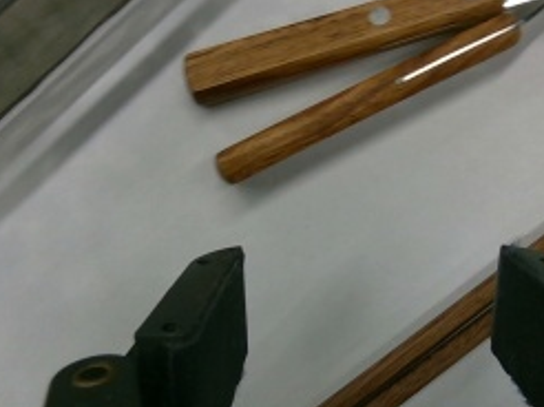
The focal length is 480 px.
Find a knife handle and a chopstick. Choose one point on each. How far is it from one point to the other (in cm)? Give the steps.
Knife handle: pixel (492, 36), depth ≈ 14.1 cm
Chopstick: pixel (361, 403), depth ≈ 14.2 cm
Difference across the image ≈ 11.5 cm
Depth difference = 14.2 - 14.1 = 0.1 cm
Straight-line distance = √(difference across the image² + depth difference²) = √(11.5² + 0.1²) = 11.5 cm
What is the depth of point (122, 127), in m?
0.155
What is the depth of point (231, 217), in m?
0.150
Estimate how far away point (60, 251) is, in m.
0.151
